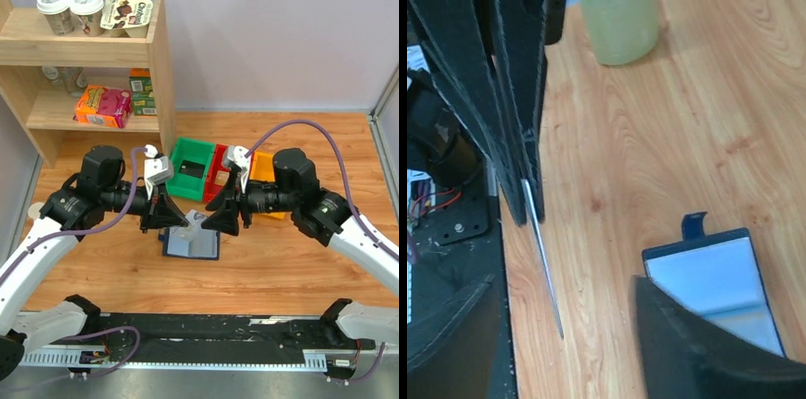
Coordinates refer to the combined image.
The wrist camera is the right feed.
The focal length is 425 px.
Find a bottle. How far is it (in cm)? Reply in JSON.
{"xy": [622, 25], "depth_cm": 49.9}
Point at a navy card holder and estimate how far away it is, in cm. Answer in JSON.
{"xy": [716, 281], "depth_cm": 39.0}
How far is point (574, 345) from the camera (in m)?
0.424
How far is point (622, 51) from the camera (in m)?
0.532
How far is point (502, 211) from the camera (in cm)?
51.4
